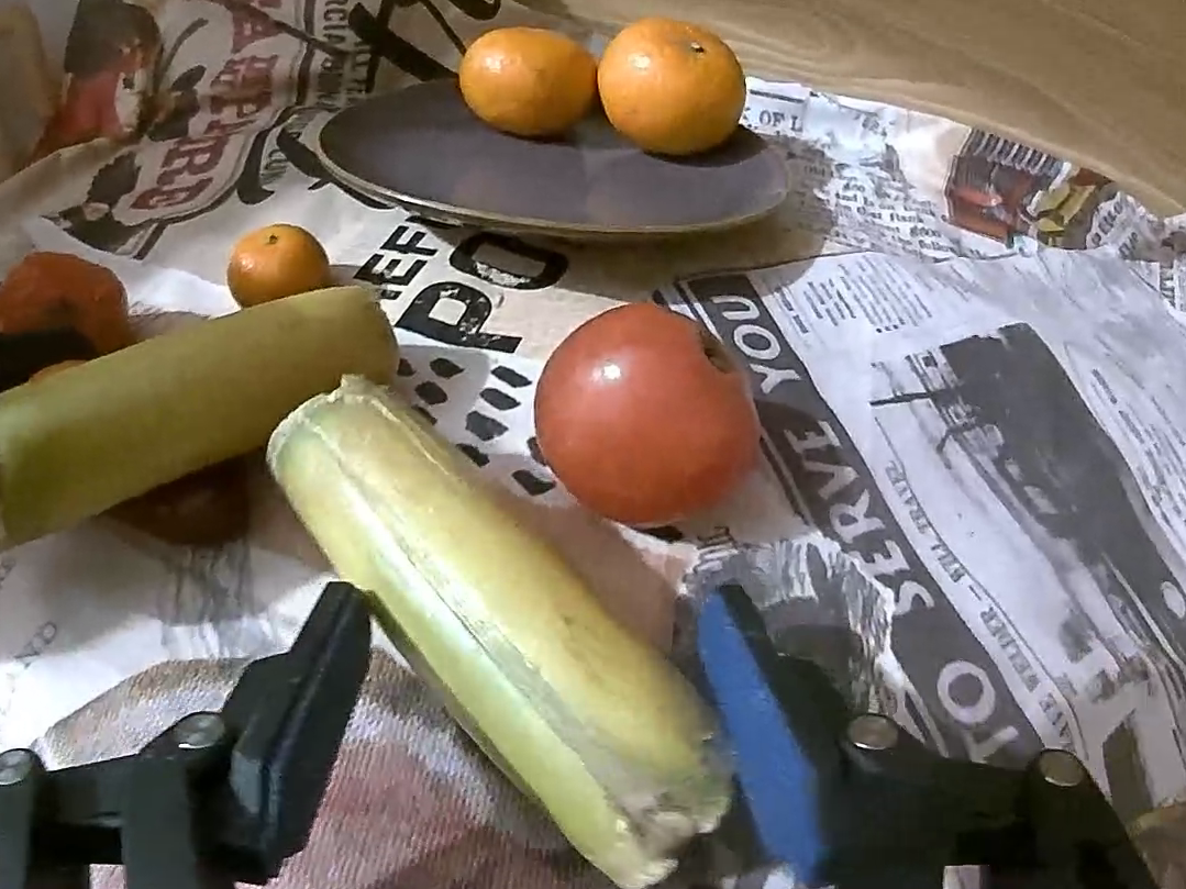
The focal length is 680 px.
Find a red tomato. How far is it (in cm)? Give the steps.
Position in the image: (646, 412)
Opposite edges: (576, 328), (713, 510)
Span in pixels = √((713 − 576)² + (510 − 328)²) = 228 px
True span ≈ 4.9 cm
Distance = focal length × true span ÷ span in pixels = 680 × 4.9 ÷ 228 = 14.6 cm
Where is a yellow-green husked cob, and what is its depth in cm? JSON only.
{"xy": [496, 619], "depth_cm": 10.6}
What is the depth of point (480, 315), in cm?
21.5
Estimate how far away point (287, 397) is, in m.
0.155
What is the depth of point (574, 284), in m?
0.224
